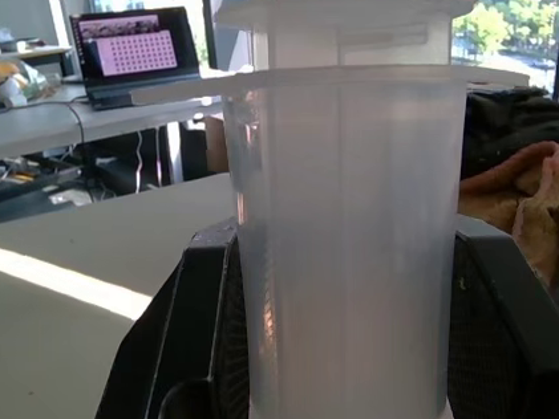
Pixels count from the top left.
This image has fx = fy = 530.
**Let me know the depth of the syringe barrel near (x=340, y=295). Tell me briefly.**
About 7.5 centimeters from the camera.

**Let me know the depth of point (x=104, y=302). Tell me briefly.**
About 39.3 centimeters from the camera.

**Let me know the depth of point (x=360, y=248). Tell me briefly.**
About 7.3 centimeters from the camera.

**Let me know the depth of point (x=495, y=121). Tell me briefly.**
About 51.8 centimeters from the camera.

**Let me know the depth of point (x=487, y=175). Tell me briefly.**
About 50.8 centimeters from the camera.

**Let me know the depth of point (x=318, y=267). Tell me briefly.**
About 7.5 centimeters from the camera.

